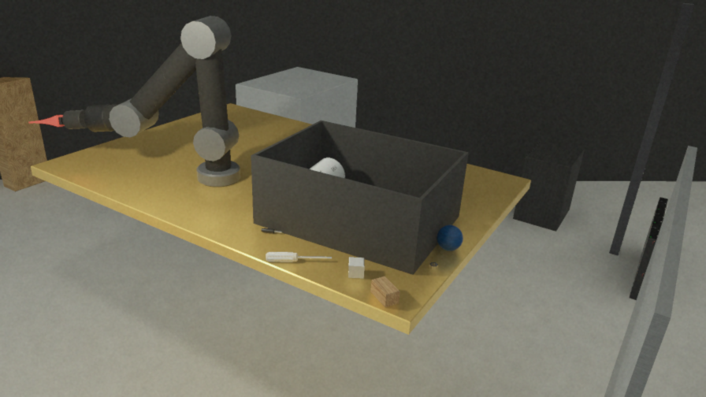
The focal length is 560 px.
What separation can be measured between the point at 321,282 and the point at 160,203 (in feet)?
1.671

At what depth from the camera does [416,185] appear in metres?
1.388

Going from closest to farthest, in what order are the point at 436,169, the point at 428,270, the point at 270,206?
the point at 428,270 < the point at 270,206 < the point at 436,169

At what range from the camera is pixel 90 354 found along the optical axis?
86.72 inches

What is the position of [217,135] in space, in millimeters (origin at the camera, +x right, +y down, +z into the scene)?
(-341, -157, 1395)

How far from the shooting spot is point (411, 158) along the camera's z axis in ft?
4.481

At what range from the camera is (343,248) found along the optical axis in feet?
3.906

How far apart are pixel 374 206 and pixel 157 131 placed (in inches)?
39.16

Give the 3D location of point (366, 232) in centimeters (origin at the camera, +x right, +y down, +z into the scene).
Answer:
(2.7, 7.1, 114.7)

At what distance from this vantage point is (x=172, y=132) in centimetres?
180.4

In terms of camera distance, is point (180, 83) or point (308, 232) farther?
point (180, 83)

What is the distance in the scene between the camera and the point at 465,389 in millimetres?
2135

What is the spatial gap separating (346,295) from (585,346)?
1737 mm

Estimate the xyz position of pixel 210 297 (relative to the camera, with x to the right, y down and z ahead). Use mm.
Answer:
(-659, 458, 2575)

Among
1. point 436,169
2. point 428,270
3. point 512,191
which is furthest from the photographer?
point 512,191

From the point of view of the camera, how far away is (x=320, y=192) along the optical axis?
45.82 inches

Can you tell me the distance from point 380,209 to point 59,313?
1926 millimetres

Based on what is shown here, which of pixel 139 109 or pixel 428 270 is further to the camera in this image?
pixel 139 109

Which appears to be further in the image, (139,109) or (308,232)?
(139,109)

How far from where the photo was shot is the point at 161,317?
2.427m

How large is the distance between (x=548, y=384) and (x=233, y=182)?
1.507 metres

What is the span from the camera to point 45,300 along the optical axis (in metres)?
2.495

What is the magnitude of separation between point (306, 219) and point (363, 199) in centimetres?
15.9
